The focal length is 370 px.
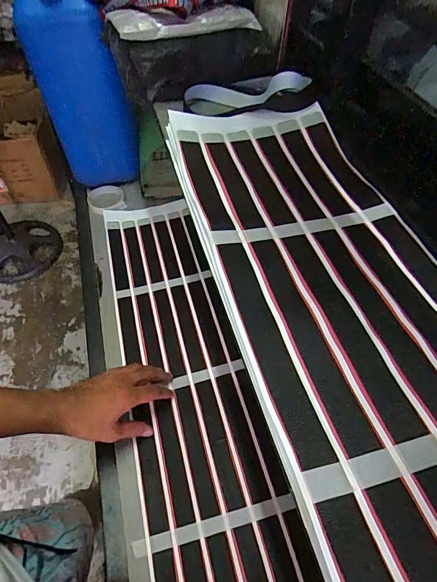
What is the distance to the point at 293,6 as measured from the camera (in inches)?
20.80

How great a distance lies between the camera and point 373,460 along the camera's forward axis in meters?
0.244

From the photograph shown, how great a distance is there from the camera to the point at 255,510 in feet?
1.615

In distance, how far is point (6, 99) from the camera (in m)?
2.044

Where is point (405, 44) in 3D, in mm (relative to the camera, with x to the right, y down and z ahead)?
(242, -319, 475)

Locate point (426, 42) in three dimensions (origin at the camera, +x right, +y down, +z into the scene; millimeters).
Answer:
(278, -333, 492)

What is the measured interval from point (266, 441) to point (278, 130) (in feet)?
1.473

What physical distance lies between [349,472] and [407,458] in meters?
0.042

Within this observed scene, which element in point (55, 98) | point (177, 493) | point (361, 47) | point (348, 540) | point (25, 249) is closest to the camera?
point (348, 540)

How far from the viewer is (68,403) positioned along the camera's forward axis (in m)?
0.482

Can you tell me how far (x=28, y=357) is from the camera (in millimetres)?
1545

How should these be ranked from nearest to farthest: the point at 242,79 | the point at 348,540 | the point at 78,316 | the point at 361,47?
the point at 348,540
the point at 361,47
the point at 242,79
the point at 78,316

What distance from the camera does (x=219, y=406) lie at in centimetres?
59.8

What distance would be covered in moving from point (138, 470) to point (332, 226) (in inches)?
16.83

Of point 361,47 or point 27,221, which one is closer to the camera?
point 361,47

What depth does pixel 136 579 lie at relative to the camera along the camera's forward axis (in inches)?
18.11

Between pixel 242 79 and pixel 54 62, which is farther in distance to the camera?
pixel 54 62

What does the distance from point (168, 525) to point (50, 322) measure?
134.0cm

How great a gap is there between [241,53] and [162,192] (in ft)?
1.222

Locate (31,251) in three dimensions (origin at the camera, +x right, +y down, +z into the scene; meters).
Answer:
(-0.949, -0.201, 1.862)

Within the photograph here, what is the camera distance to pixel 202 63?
1.868 feet

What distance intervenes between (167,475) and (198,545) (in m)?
0.095

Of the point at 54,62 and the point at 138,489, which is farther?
the point at 54,62
